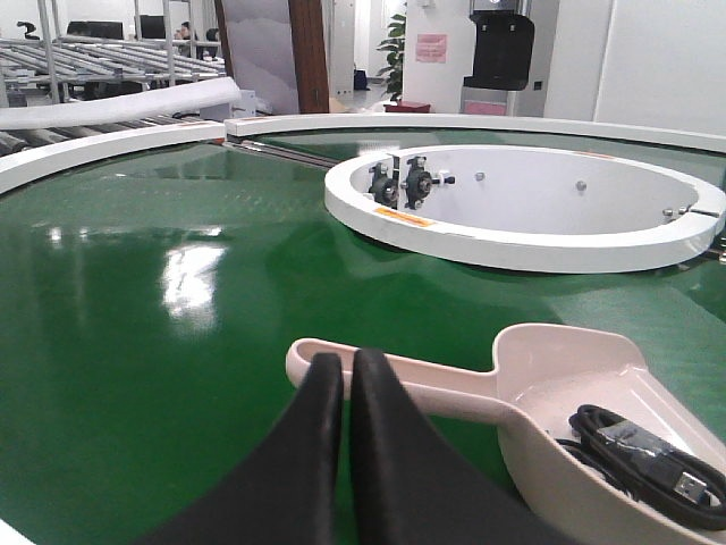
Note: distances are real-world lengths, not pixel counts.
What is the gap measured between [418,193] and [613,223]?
0.36 meters

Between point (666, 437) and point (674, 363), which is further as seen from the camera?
point (674, 363)

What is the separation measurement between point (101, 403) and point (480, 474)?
1.221 feet

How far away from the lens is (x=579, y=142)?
4.895 ft

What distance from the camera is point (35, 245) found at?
673mm

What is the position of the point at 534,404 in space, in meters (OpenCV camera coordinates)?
(0.134, 0.113, 0.402)

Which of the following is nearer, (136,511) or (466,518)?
(466,518)

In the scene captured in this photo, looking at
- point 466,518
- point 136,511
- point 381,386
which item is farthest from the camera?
point 136,511

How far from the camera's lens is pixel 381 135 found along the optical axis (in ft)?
4.99

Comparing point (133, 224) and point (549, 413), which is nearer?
point (549, 413)

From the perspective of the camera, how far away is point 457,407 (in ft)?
0.95

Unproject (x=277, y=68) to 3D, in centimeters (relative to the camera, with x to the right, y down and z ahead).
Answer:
(-24.9, -64.0, 202.2)

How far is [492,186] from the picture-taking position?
116.0cm

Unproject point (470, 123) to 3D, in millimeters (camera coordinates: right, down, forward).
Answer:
(368, -369, 1675)

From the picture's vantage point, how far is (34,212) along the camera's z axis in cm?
79.1

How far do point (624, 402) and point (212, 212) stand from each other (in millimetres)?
588

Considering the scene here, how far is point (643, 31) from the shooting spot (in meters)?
3.15

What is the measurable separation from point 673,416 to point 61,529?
39.0cm

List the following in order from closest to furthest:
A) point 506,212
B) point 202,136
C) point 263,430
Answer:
1. point 263,430
2. point 506,212
3. point 202,136

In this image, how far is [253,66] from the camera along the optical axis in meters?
2.12

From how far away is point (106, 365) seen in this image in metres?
0.44

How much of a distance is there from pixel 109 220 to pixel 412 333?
1.568 feet

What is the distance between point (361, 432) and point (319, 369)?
0.065ft
